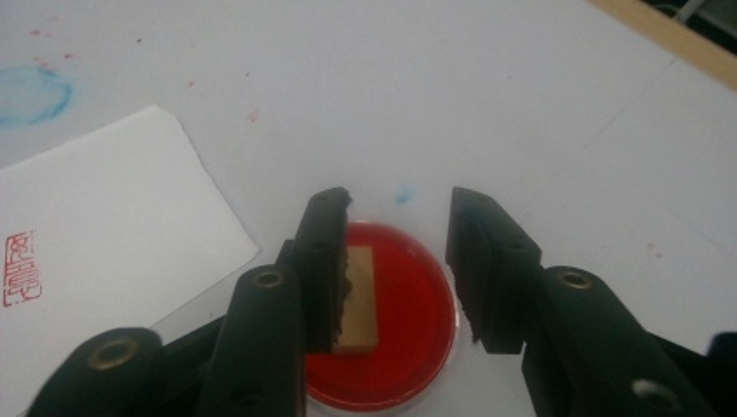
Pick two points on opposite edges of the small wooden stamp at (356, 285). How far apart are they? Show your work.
True size: about 3.9 cm
Opposite edges: (356, 245), (356, 353)
Size in the image = 353 - 245 = 108 px
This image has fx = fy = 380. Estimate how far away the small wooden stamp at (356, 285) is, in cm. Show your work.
Depth = focal length * true size / size in the image = 380 * 3.9 / 108 = 13.7 cm
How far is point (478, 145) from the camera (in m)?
0.223
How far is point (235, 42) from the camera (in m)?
0.239
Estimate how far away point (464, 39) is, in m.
0.273
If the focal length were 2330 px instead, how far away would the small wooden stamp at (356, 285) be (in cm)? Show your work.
Depth = focal length * true size / size in the image = 2330 * 3.9 / 108 = 84.1 cm
